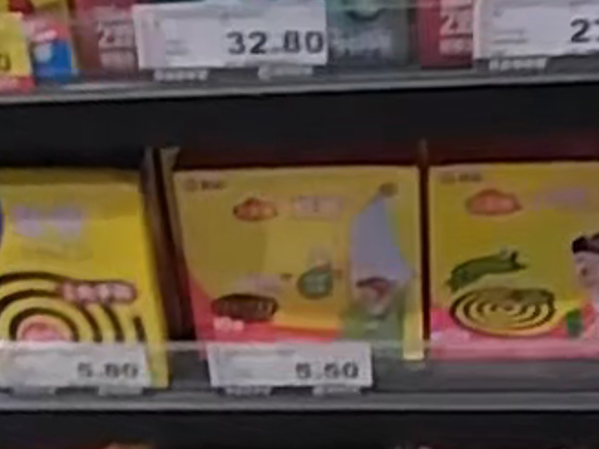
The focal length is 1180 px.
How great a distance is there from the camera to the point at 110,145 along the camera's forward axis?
58.9cm

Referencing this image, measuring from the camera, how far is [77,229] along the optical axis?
0.632m

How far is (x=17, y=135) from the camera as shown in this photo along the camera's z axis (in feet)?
1.919

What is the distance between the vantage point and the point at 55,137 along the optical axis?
0.586 m

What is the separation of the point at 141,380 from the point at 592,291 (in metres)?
0.259

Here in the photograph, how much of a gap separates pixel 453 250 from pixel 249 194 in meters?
0.117

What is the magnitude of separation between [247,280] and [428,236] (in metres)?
0.107

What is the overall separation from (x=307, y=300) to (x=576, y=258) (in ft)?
0.496

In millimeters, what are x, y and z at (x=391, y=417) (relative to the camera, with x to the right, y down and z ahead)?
(51, 108, 668)

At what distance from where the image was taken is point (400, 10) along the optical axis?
544 mm

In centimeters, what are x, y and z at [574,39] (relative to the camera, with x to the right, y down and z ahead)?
(12.6, -8.6, 54.8)

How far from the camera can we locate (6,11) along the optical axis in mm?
561

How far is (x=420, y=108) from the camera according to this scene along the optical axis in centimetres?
56.0

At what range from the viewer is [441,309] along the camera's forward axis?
67.2 cm

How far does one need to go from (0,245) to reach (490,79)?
0.280 metres

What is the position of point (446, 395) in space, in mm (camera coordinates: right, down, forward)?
(83, 96, 674)

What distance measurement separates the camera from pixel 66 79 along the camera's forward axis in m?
0.578

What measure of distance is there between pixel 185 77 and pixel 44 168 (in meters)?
0.096
